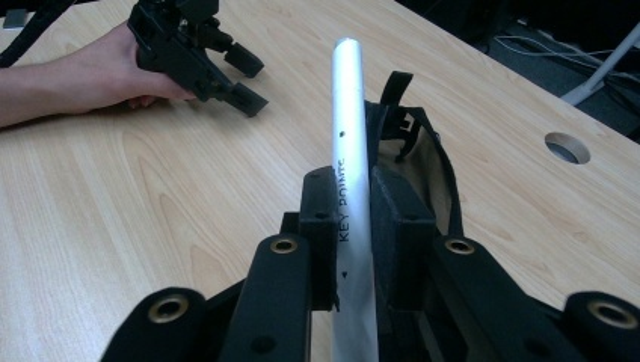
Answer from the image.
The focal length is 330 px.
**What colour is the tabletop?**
Light brown wood tone

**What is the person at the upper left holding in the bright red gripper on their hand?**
The device on the person's hand is black rather than red, and it does not appear to be holding anything.

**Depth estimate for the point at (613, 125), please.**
The point at (613, 125) lies at roughly 150.5 cm from the camera.

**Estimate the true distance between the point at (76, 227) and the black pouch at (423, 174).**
Straight-line distance, the point at (76, 227) to the black pouch at (423, 174): 28.9 cm.

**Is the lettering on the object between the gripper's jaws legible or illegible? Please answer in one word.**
Legible

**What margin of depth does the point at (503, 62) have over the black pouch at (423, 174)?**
Depth-wise, the point at (503, 62) exceeds the black pouch at (423, 174) by 141.6 cm.

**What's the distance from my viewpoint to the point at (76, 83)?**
The picture puts the point at (76, 83) at a depth of 28.6 cm.

